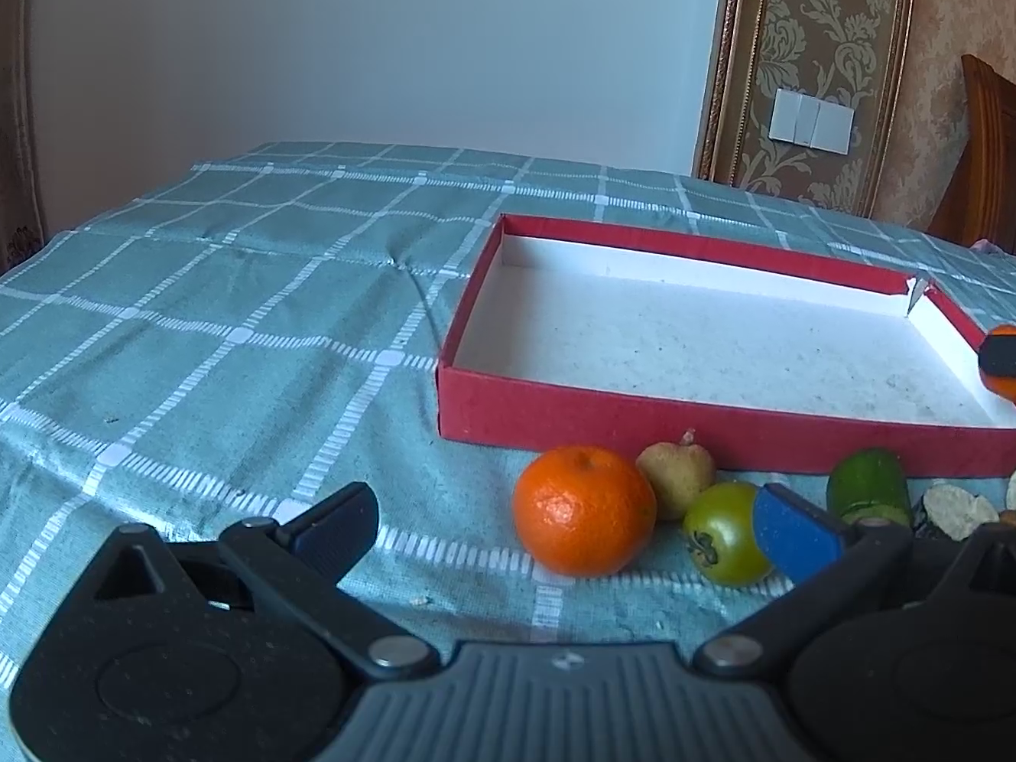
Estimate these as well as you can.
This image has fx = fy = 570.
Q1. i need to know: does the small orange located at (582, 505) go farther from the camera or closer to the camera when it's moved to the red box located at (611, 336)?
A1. farther

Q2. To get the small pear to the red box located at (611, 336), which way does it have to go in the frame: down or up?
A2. up

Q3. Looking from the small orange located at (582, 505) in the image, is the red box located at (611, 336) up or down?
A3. up

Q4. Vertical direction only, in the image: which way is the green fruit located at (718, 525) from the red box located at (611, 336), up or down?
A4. down

